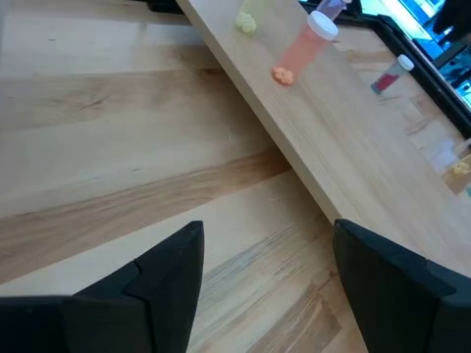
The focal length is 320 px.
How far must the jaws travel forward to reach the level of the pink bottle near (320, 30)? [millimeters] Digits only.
179
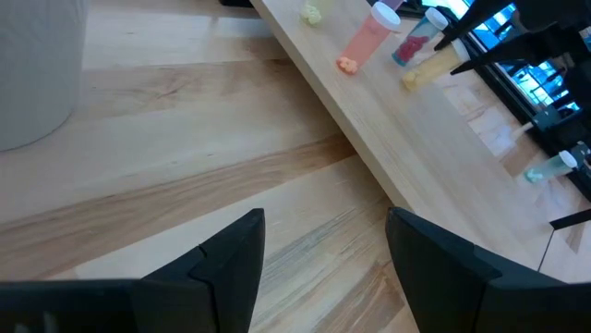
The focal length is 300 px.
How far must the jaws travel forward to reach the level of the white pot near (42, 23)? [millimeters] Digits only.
44
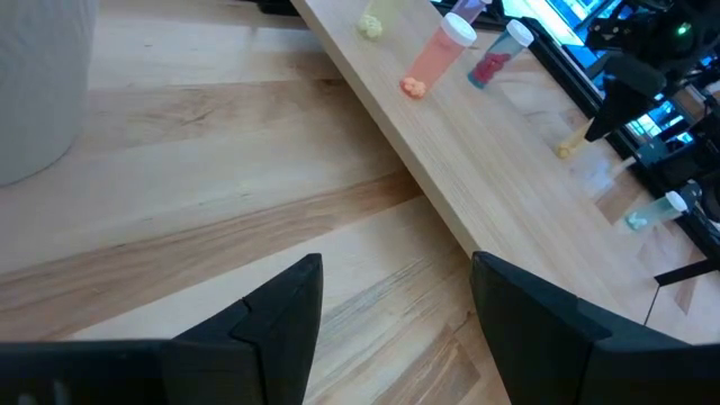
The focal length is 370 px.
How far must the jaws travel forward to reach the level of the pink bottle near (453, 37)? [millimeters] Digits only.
179
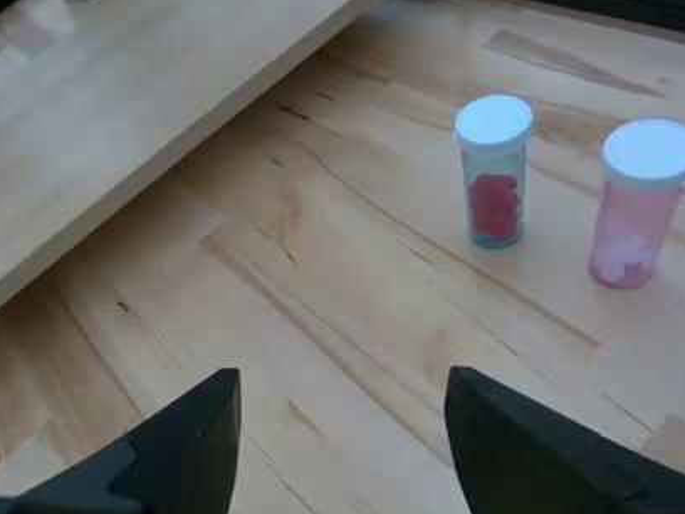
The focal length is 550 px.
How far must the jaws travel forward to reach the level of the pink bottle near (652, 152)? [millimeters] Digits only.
80
